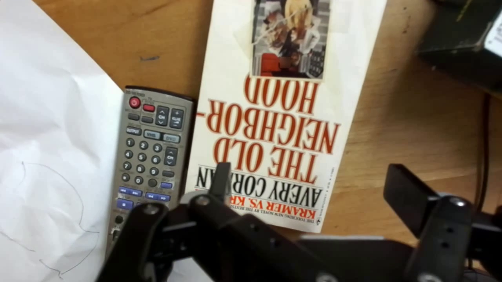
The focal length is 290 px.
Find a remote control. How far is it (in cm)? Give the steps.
Pixel: (157, 120)
Edge pixels: (114, 170), (185, 180)
Size in the image = sqrt((185 - 114)^2 + (180 - 170)^2) = 72 px
True size: about 5.3 cm
Depth = focal length * true size / size in the image = 290 * 5.3 / 72 = 21.3 cm
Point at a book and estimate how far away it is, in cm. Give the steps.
Pixel: (290, 46)
Edge pixels: (201, 85), (353, 117)
Size in the image = sqrt((353 - 201)^2 + (117 - 85)^2) = 155 px
True size: about 10.6 cm
Depth = focal length * true size / size in the image = 290 * 10.6 / 155 = 19.8 cm
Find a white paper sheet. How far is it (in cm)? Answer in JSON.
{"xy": [61, 96], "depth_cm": 21.6}
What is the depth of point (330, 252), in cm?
8.9
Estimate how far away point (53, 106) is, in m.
0.22
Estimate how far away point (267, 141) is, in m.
0.20
